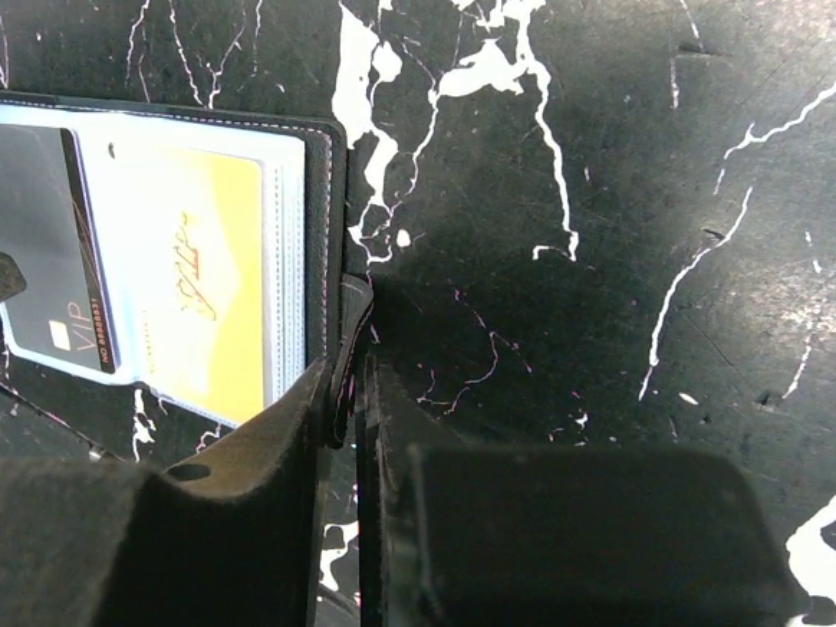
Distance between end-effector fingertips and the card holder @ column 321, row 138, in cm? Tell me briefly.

approx 6.0 centimetres

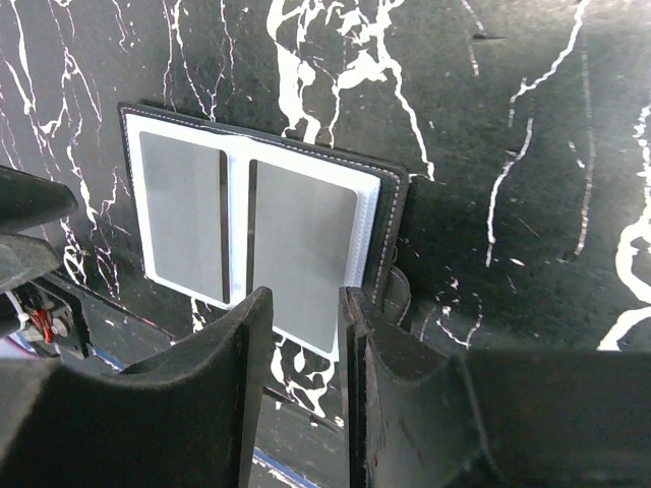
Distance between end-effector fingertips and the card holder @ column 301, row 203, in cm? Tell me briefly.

approx 4.1 centimetres

